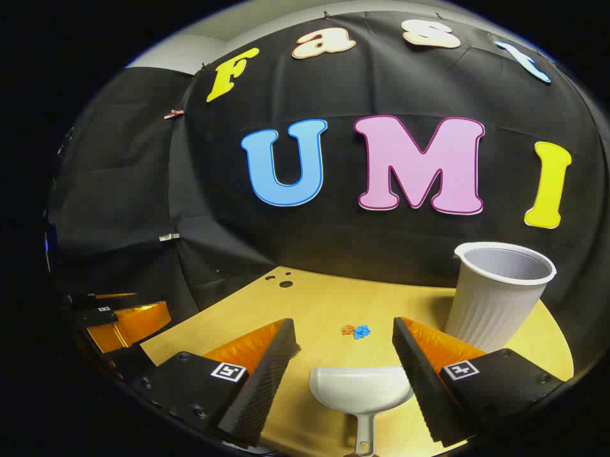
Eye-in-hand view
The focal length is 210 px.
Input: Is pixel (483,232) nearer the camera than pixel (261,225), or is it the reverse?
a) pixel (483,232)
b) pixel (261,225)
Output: a)
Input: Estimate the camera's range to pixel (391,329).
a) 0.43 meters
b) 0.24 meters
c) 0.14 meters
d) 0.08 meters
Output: a)
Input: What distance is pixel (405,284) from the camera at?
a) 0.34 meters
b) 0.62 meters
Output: b)
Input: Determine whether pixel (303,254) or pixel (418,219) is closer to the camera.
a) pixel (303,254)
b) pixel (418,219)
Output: b)
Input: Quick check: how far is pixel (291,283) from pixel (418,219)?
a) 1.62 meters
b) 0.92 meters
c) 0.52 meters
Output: c)
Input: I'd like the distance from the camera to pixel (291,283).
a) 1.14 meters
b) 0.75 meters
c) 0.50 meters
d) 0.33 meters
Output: b)
